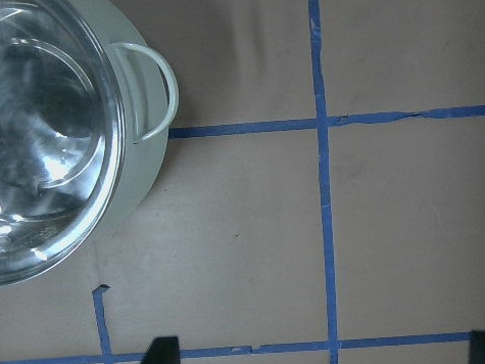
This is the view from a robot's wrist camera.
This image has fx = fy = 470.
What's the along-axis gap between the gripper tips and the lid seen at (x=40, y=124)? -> Around 27.2 centimeters to go.
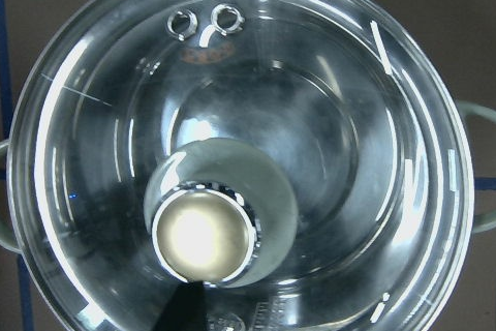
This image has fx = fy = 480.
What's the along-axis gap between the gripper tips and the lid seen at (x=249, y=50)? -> Around 17.2 centimeters to go.
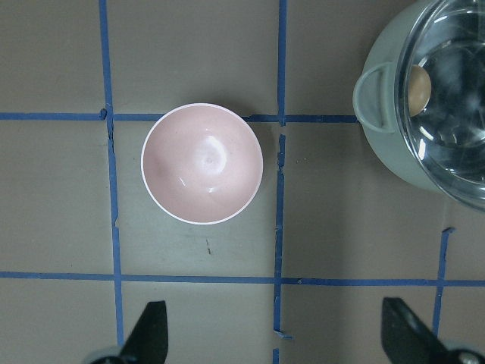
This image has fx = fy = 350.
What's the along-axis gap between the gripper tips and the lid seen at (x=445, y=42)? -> Around 28.0 centimeters to go.
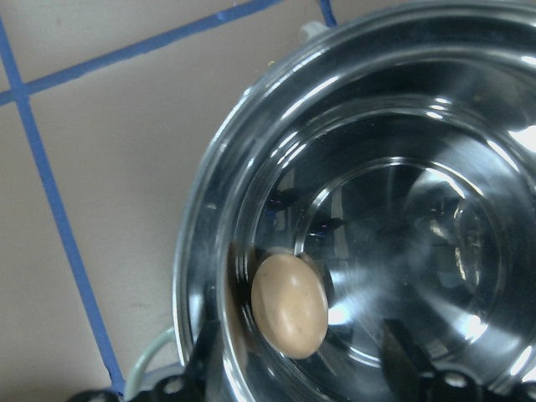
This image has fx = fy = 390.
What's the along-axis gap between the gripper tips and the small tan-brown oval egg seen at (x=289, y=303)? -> Around 5.3 centimeters to go.
